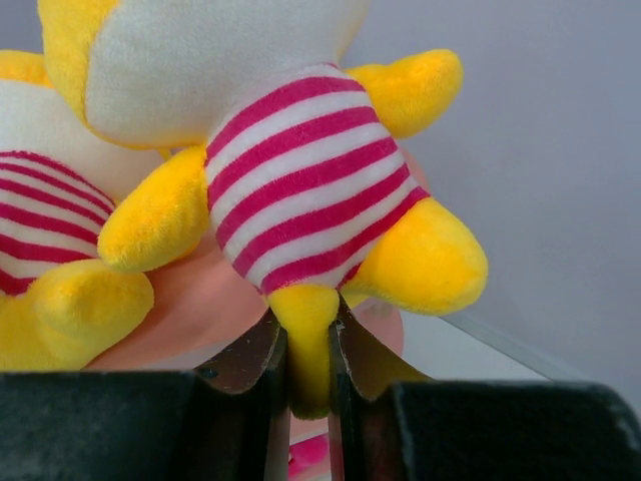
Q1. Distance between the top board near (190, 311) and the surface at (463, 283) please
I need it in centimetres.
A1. Roughly 13.1 cm in a straight line.

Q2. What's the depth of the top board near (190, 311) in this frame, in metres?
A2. 0.185 m from the camera.

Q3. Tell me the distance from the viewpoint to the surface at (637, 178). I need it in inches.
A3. Somewhere near 12.7 in.

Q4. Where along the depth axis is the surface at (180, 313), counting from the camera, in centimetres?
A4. 18.5 cm, roughly.

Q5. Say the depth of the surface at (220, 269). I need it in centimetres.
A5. 19.9 cm or so.

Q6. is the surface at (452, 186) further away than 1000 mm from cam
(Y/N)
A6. N

